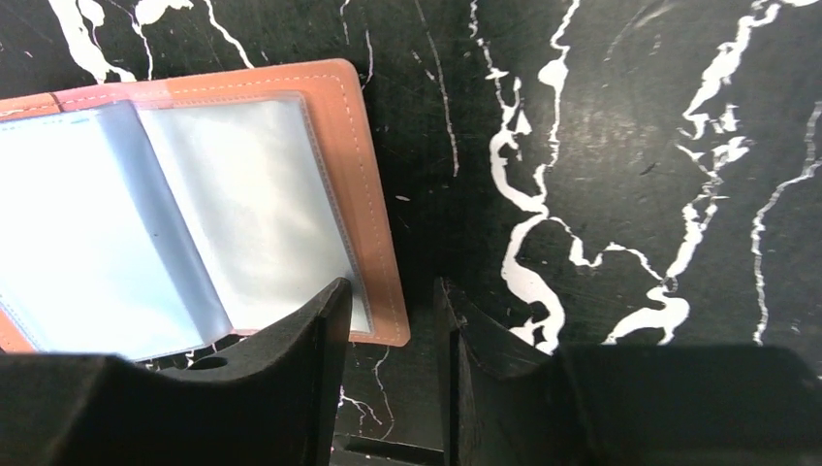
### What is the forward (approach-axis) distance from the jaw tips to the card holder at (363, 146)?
0.021 metres

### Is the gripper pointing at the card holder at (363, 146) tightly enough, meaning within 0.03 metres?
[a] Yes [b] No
[b] No

